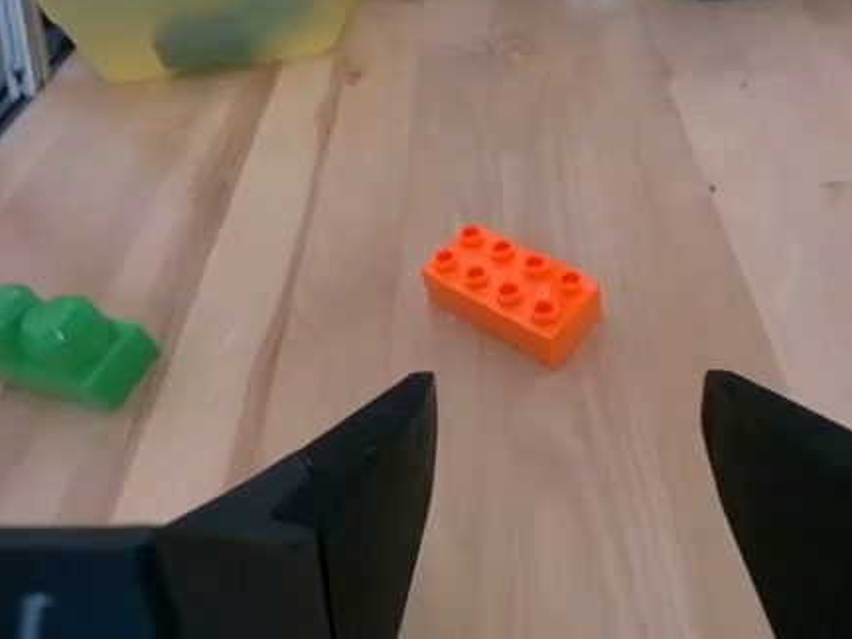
<question>Compared with the right side of the image, does the left side show less or more of the small green two-stud plastic brick at x=66, y=354?</question>
<answer>More</answer>
<question>If the small green two-stud plastic brick at x=66, y=354 tows the small orange block at x=517, y=292 behind it, which way is the pair heading in the image, right or left?</question>
<answer>Left</answer>
